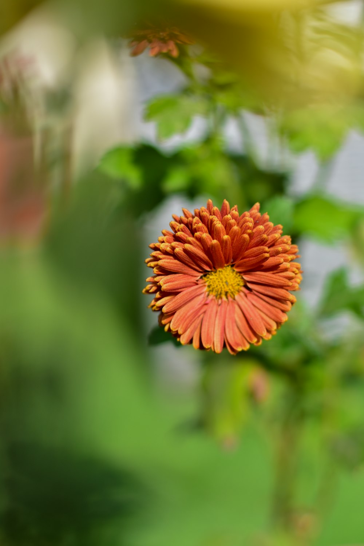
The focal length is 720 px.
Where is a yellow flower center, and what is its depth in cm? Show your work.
Position in the image: (224, 282)
Endpoints: (205, 283), (243, 281)
Span in pixels = sqrt((243 - 205)^2 + (283 - 281)^2) = 38 px
True span ≈ 1.4 cm
Distance from the camera = focal length * true span / span in pixels = 720 * 1.4 / 38 = 26.5 cm
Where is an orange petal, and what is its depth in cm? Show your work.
Position in the image: (220, 326)
Endpoints: (216, 352), (223, 299)
Span in pixels = sqrt((223 - 216)^2 + (352 - 299)^2) = 53 px
True span ≈ 1.9 cm
Distance from the camera = focal length * true span / span in pixels = 720 * 1.9 / 53 = 25.8 cm
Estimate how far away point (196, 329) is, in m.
0.256
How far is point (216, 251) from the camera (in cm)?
25.0
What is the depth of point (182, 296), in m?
0.258
